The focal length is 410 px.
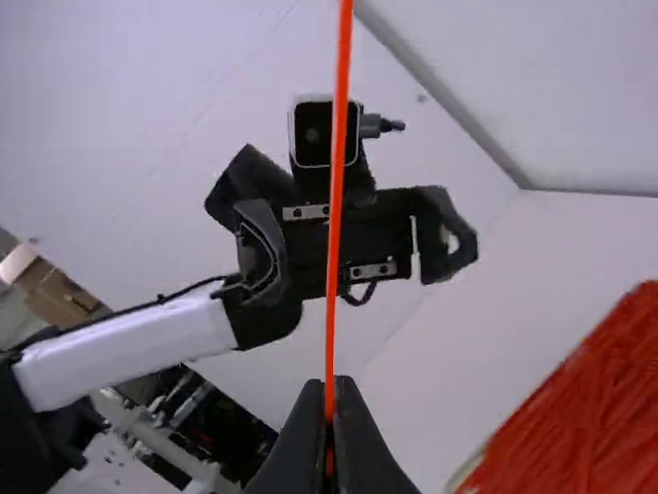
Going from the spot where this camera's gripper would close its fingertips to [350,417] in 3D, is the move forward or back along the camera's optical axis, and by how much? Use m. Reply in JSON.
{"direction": "back", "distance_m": 0.023}

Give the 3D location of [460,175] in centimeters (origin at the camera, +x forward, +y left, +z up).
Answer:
(86.5, -27.9, 16.4)

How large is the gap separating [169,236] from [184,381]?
117.9cm

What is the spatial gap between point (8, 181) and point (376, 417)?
824mm

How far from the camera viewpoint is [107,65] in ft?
2.445

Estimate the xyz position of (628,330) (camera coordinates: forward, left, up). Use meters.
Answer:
(0.449, -0.336, -0.089)

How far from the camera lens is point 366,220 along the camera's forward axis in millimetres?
274

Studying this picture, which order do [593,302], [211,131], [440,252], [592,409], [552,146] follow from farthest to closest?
[211,131], [552,146], [593,302], [592,409], [440,252]

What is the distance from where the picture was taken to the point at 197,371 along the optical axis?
874 millimetres

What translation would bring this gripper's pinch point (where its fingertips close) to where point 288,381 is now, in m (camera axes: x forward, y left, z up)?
(0.807, 0.095, -0.255)

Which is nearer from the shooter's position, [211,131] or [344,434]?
[344,434]

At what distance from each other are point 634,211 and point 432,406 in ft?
1.375

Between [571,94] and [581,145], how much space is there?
0.113 metres

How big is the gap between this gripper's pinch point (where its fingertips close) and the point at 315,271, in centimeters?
18.0

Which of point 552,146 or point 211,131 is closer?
point 552,146

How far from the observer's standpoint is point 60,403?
330 mm

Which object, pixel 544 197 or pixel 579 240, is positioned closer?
pixel 579 240

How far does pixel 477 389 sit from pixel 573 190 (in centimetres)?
44.5

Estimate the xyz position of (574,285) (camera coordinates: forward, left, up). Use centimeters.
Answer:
(57.6, -35.1, -4.9)

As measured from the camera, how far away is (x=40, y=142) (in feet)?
2.483

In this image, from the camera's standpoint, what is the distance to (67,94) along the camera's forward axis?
747 mm

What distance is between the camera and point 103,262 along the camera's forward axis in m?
0.810

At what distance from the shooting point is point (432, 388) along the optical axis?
26.17 inches

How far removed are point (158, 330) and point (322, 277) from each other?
6.18 inches

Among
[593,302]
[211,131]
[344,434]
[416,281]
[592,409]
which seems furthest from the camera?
[416,281]

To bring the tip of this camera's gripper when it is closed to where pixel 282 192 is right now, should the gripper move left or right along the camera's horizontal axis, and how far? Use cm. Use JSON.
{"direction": "left", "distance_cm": 4.0}

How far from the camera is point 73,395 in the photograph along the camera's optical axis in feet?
1.087
